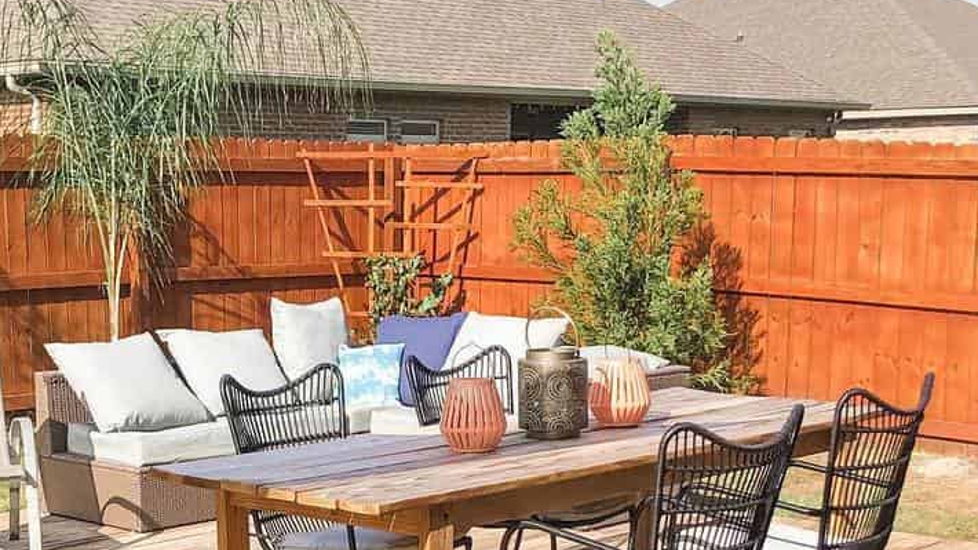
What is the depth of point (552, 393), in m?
4.812
